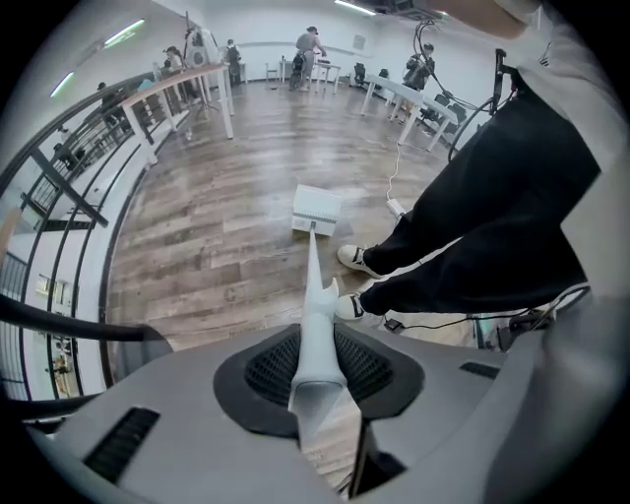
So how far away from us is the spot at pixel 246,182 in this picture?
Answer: 94.3 cm
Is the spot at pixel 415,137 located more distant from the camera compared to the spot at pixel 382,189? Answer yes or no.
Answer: yes
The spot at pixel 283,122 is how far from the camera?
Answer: 149.1 cm
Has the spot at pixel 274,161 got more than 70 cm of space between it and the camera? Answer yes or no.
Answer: yes
